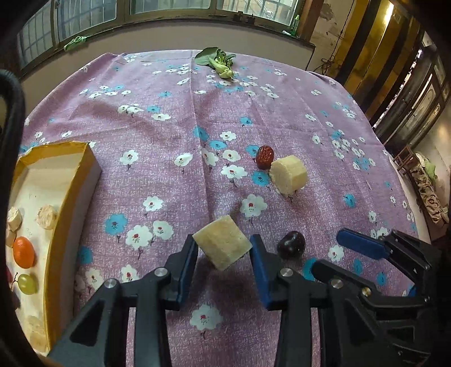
Does the pale yellow fruit chunk at column 221, row 240 measure wider than 50 millimetres across? No
For this photo, is the pale yellow fruit chunk at column 221, row 240 or the red date closer to the camera? Tell me briefly. It's the pale yellow fruit chunk.
How much distance lies between the pale yellow fruit chunk at column 221, row 240 and the red date at column 265, row 154, point to point? Tell me briefly. 121 millimetres or so.
